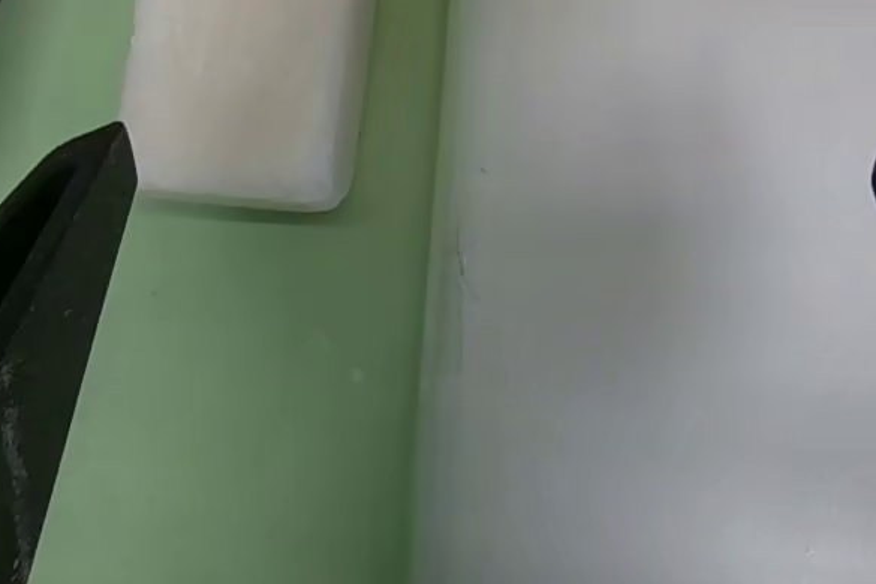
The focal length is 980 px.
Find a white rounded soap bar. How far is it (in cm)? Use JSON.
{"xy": [250, 35], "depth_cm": 23.9}
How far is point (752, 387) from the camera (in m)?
0.23
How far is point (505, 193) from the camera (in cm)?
25.2
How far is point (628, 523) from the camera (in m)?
0.23
